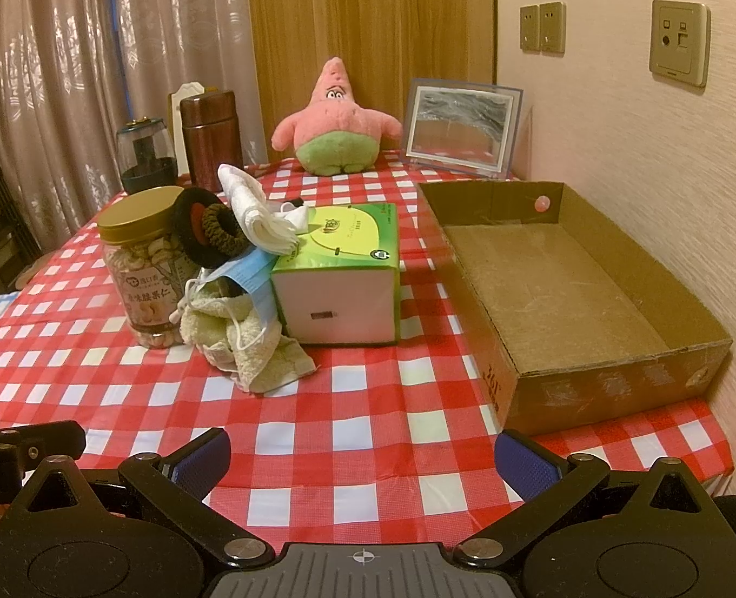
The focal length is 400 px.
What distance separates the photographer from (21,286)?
1551 mm

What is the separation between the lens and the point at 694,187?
10.85 inches

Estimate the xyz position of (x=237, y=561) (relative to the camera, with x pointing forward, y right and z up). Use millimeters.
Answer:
(49, -20, -39)

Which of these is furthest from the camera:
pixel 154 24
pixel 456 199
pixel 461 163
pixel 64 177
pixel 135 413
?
pixel 64 177

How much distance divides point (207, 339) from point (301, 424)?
10.9cm

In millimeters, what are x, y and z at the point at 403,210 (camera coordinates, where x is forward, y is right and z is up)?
(588, 52, 131)

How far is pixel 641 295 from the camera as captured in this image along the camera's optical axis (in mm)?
360

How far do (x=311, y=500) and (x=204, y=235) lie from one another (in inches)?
8.88

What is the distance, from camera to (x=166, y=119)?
60.06 inches

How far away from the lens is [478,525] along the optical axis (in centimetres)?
20.8

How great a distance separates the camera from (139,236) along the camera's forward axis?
0.31 metres

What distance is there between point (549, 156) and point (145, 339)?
0.63 metres

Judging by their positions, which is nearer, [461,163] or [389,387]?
[389,387]

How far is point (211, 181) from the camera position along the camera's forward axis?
725 millimetres

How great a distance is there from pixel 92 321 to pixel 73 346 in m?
0.05

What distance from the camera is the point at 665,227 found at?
1.078ft

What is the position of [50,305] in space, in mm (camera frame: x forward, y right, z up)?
(445, -450, 3)

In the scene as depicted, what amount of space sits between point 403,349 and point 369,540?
170mm

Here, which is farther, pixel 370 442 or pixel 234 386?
pixel 234 386

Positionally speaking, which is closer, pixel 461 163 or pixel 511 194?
pixel 511 194

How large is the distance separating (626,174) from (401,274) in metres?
0.30

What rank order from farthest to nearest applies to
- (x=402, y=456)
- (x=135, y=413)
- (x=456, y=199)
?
1. (x=456, y=199)
2. (x=135, y=413)
3. (x=402, y=456)

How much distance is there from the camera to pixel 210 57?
140.9 cm
